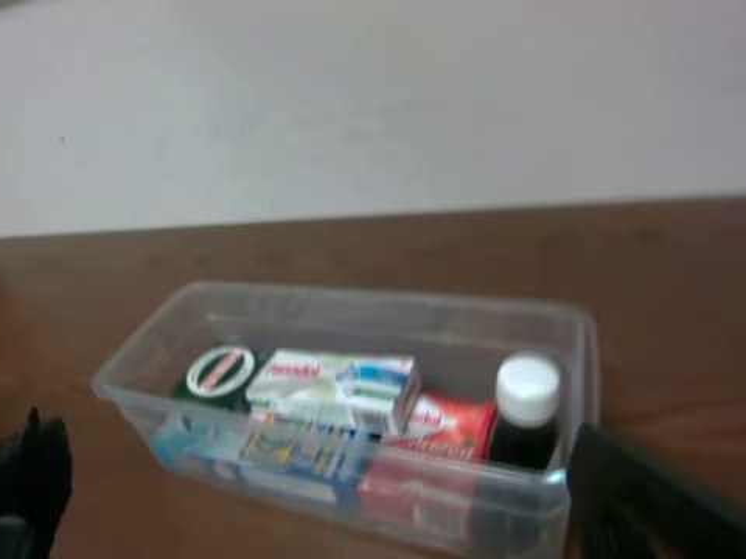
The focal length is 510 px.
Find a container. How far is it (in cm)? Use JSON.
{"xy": [459, 333], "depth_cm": 35.1}
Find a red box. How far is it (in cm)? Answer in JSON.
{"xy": [418, 499], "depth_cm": 27.4}
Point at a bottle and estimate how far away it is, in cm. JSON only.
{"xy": [526, 434], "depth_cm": 26.2}
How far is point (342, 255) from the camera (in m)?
0.617
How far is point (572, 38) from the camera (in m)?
0.499
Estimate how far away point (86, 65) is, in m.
0.699
